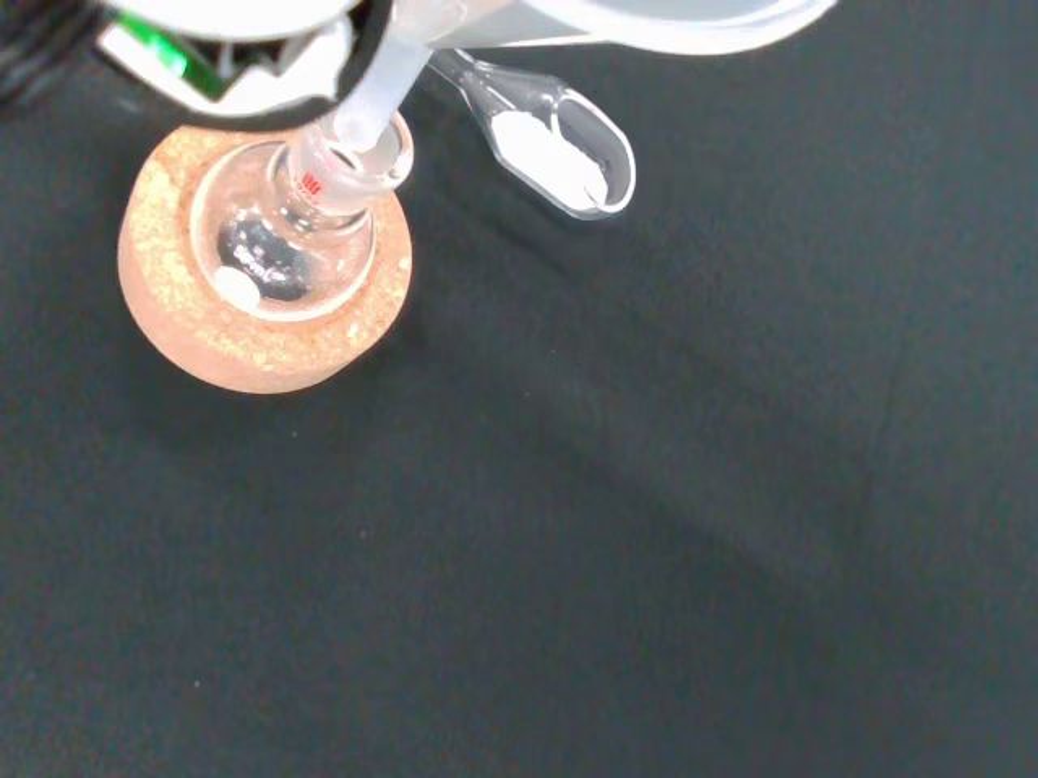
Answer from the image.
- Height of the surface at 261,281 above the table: 1.3 inches.
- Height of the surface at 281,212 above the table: 2.2 inches.
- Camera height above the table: 11.4 inches.
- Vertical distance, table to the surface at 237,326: 1.1 inches.
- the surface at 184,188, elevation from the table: 1.1 inches.
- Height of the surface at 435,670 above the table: 0.0 inches.
